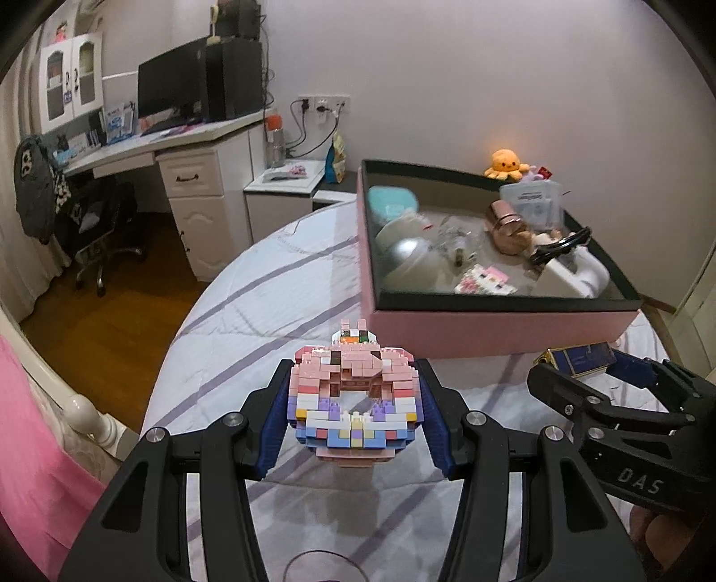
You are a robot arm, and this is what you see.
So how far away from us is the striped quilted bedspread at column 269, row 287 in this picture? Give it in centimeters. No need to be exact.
22 cm
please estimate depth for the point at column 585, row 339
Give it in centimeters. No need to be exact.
18 cm
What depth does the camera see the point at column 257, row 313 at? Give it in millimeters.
199 mm
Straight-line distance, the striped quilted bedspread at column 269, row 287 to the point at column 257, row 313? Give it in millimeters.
29 mm
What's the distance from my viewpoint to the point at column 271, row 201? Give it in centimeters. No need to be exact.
107 cm
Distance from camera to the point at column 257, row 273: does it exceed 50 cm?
No
